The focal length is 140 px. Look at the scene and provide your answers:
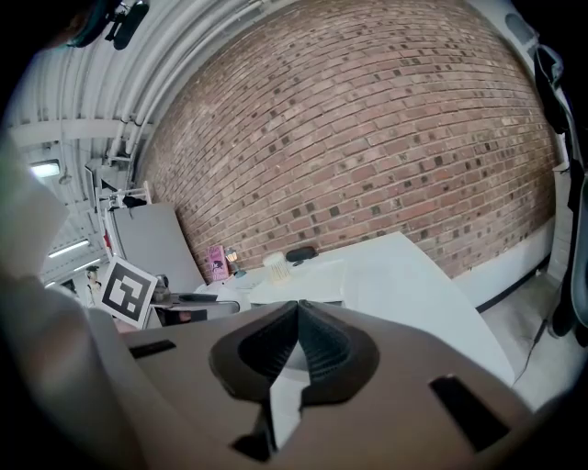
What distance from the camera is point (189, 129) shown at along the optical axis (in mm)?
773

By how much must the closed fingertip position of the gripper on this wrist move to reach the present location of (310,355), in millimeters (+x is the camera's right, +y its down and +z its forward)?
(17, 37, -23)

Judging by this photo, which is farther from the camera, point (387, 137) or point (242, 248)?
point (242, 248)

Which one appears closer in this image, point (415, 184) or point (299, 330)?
point (299, 330)

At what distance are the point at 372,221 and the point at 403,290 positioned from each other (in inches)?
15.64

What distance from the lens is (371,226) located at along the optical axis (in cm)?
58.6

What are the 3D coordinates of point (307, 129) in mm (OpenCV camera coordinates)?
(47, -484, 556)

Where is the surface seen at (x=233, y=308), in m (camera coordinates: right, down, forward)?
(-0.099, 0.117, 0.191)

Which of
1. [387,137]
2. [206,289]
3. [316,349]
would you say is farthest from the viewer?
[206,289]

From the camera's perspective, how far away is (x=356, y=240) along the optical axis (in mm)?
625

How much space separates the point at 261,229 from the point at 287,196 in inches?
9.51

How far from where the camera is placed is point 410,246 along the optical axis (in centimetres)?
37.6

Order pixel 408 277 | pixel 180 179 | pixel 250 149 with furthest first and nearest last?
pixel 180 179 > pixel 250 149 > pixel 408 277

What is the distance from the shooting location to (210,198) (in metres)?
0.851

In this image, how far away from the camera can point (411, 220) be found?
520 mm

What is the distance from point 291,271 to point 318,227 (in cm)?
32.9

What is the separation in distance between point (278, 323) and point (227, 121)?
40.84 inches

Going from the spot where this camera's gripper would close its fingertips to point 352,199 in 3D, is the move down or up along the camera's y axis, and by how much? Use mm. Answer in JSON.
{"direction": "up", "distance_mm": 206}

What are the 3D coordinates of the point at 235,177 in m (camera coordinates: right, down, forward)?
(-0.360, -0.332, 0.744)

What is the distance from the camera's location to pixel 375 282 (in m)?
0.316

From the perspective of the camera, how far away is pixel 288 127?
1.896 feet

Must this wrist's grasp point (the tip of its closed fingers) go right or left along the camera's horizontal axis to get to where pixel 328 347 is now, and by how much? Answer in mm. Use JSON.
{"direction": "right", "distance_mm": 25}

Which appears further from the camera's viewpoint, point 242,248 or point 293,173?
point 242,248

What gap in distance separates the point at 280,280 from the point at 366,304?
208 millimetres

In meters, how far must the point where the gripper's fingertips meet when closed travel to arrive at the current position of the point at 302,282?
0.220

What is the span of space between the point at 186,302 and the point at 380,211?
0.691 m

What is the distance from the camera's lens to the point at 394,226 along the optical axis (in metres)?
0.552
